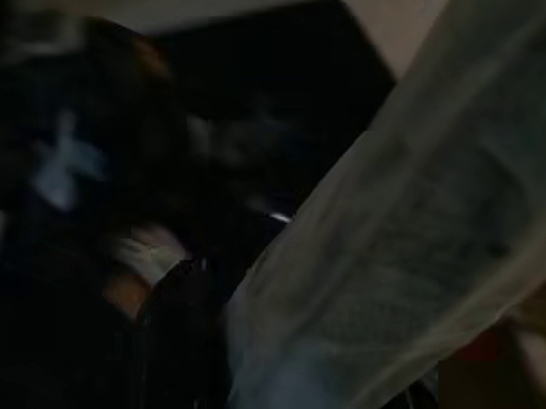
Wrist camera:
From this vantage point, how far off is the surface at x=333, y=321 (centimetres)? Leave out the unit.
6.0
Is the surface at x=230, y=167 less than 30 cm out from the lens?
no
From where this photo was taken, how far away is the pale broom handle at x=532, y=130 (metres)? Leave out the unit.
0.053
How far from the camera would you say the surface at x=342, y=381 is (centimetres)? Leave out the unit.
6.3
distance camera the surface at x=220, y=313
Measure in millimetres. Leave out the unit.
77
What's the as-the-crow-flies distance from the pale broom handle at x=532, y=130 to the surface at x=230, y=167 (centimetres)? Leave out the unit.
49.8
